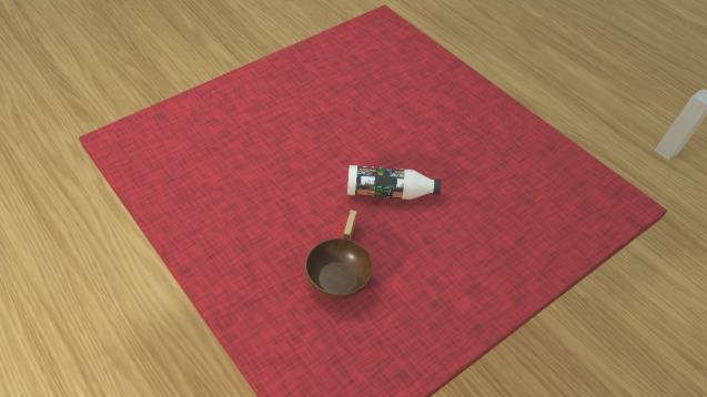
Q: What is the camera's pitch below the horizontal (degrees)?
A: 50
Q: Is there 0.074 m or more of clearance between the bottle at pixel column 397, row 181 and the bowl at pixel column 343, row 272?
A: yep
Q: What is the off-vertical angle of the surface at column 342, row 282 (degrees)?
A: 90
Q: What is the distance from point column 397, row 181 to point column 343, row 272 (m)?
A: 0.208
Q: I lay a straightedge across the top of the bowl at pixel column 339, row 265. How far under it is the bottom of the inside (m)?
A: 0.041
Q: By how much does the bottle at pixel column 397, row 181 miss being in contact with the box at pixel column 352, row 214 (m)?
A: 0.049
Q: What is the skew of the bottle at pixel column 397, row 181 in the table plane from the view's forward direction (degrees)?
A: 89
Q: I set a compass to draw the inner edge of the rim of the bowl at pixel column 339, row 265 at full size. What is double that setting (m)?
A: 0.112
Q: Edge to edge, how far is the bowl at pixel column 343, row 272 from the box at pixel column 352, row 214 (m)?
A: 0.021
